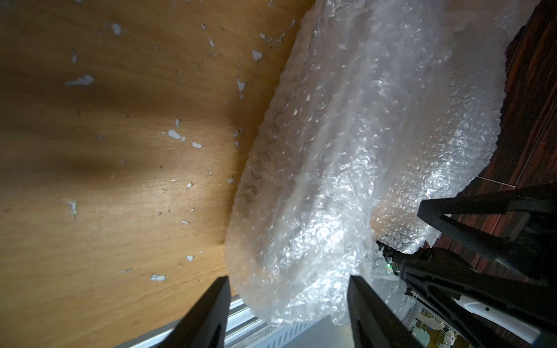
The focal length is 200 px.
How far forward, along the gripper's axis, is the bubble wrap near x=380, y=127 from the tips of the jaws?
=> 6.6 centimeters.
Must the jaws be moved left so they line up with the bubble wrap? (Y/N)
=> N.
